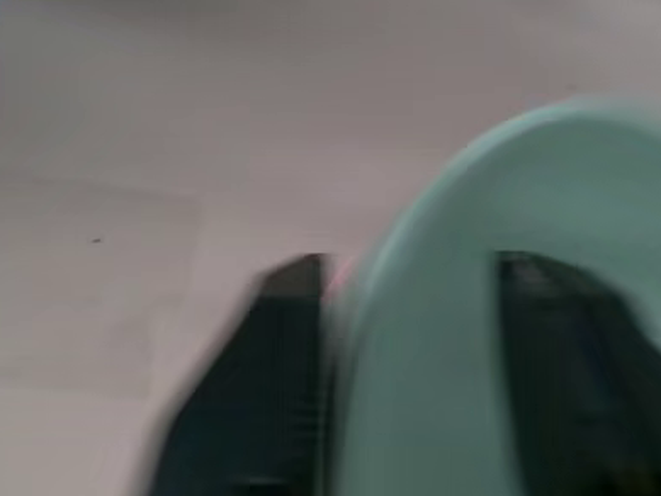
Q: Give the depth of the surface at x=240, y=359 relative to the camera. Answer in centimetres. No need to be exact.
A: 7
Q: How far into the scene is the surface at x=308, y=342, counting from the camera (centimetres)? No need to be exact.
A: 7
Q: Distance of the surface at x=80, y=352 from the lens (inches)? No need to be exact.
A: 6
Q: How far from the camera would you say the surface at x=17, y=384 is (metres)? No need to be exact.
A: 0.16
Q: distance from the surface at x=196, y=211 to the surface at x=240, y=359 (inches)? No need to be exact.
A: 4
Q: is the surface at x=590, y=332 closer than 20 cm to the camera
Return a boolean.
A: true
